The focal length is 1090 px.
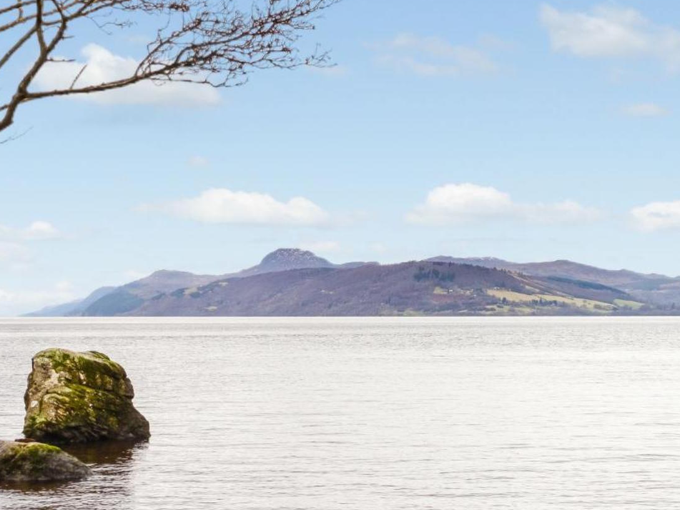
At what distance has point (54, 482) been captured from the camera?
35632 mm

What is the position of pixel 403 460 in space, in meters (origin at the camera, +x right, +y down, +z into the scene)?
(2.36, 7.69, 41.22)

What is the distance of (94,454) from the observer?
42888mm

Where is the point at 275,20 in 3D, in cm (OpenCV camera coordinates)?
(-111, -400, 1852)

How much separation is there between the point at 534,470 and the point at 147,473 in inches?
535

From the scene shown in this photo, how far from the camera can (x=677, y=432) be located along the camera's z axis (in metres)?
52.3

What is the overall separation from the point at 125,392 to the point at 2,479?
1270cm

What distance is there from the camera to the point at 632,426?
184ft

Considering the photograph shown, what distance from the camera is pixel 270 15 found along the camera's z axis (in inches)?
727

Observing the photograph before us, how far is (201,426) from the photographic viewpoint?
177 ft

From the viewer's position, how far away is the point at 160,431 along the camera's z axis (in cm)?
5183

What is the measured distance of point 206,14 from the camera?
1815 centimetres

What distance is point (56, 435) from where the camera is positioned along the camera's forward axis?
44.7 metres

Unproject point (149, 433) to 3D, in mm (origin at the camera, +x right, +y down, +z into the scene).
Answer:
(-8512, 7961, 48721)
